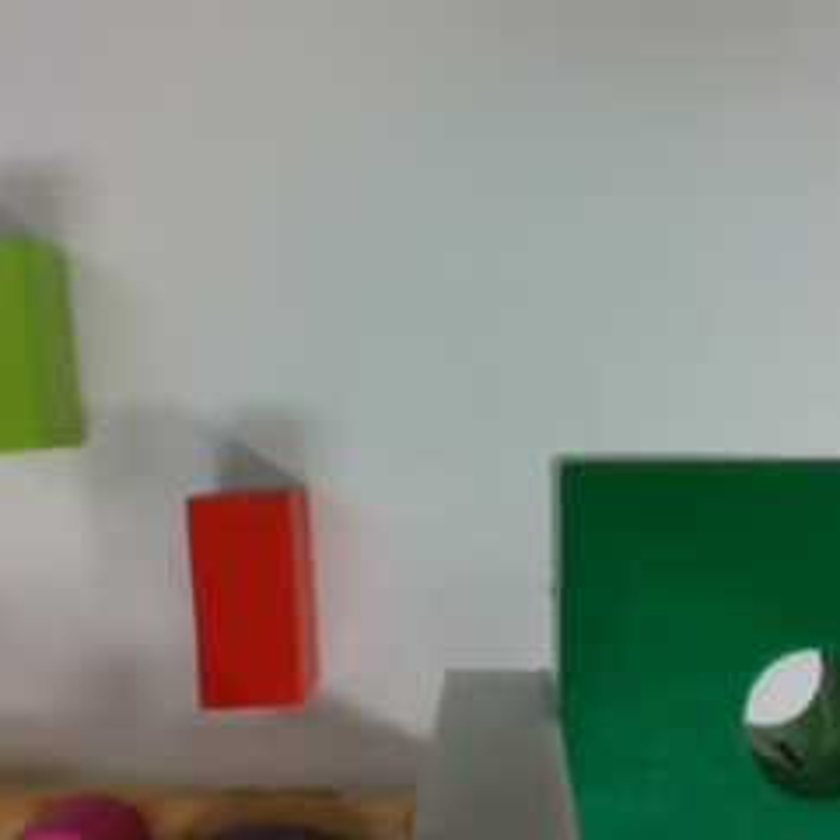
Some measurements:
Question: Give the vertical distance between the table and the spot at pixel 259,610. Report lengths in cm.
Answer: It's 2.8 centimeters up.

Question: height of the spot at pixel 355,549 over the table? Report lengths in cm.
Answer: Its height is 0.0 centimeters.

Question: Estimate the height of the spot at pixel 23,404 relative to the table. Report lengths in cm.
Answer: It's 2.9 centimeters up.

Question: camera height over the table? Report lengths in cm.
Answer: It's 32.6 centimeters up.

